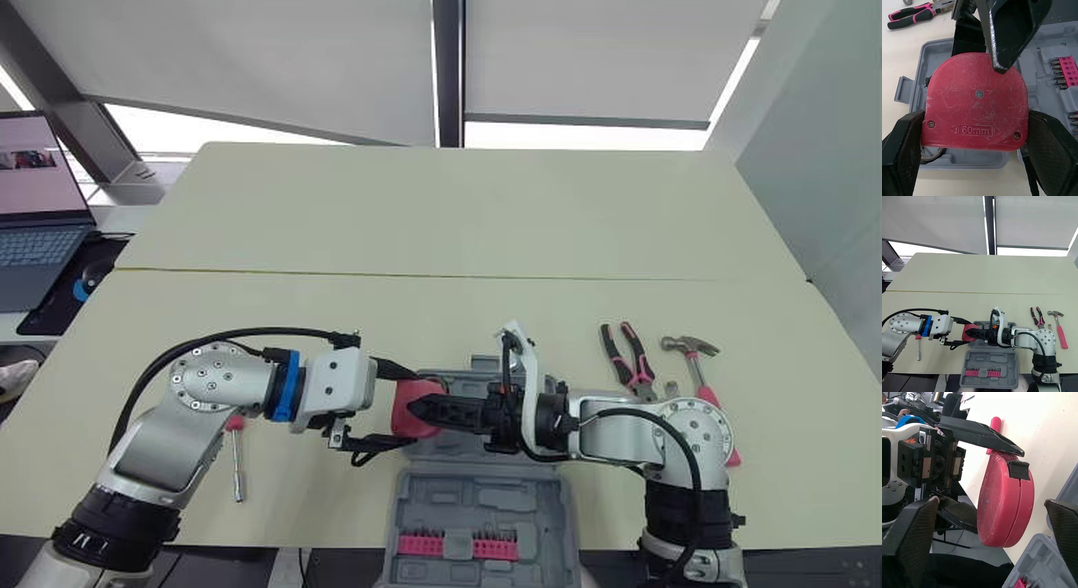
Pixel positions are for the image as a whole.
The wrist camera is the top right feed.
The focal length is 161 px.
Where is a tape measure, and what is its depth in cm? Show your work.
Position in the image: (976, 108)
Edge pixels: (926, 98), (1027, 103)
Size in the image = sqrt((1027 - 926)^2 + (103 - 98)^2) = 101 px
Real size ≈ 5.5 cm
Distance from the camera = focal length * real size / size in the image = 161 * 5.5 / 101 = 8.8 cm
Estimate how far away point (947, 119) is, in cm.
8.6
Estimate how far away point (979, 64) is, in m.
0.09
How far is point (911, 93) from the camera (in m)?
0.22
